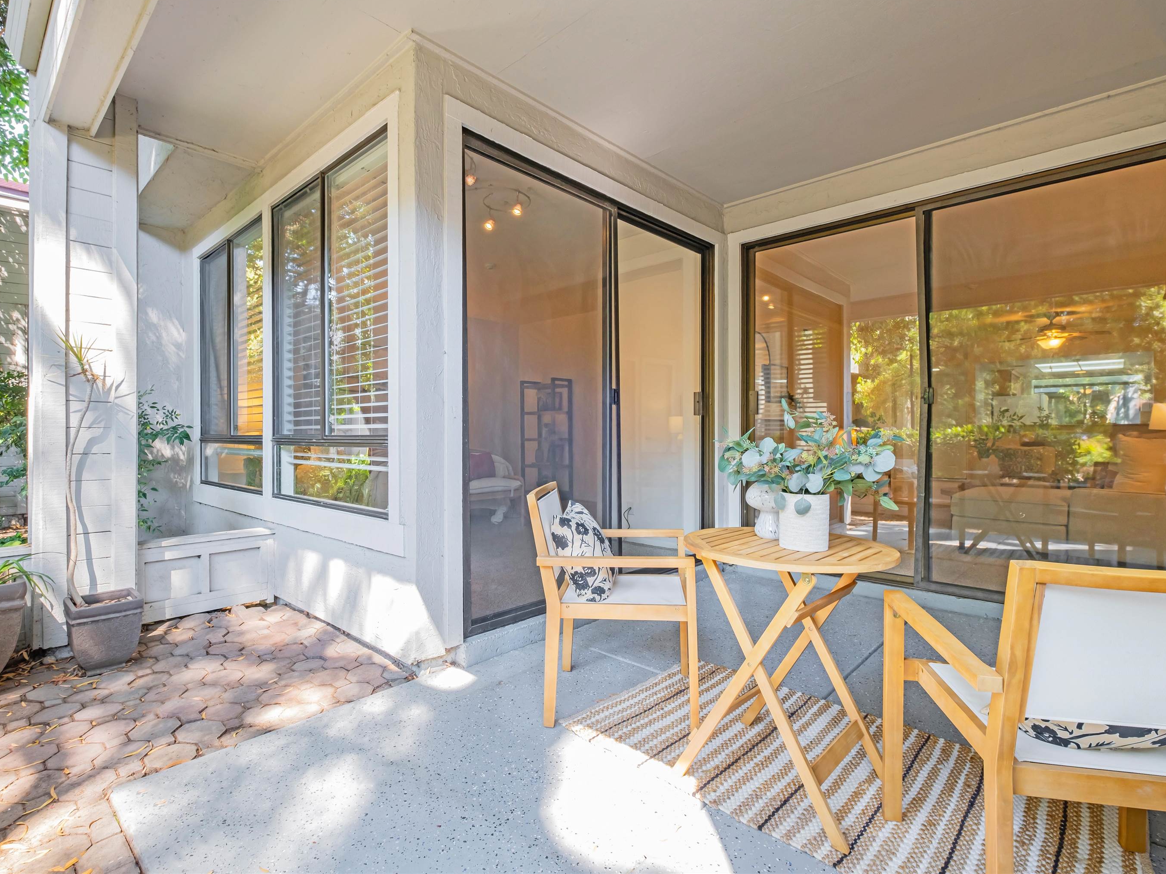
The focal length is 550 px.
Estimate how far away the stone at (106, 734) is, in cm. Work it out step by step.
Opposite edges: (85, 741), (135, 724)
Real size ≈ 17.9 cm
Size in the image = √((135 − 85)² + (741 − 724)²) = 53 px
Distance = focal length × real size ÷ size in the image = 550 × 17.9 ÷ 53 = 185.8 cm
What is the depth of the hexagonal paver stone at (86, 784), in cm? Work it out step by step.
Opposite edges: (57, 793), (117, 775)
Real size ≈ 17.6 cm
Size in the image = √((117 − 57)² + (793 − 775)²) = 63 px
Distance = focal length × real size ÷ size in the image = 550 × 17.6 ÷ 63 = 153.7 cm
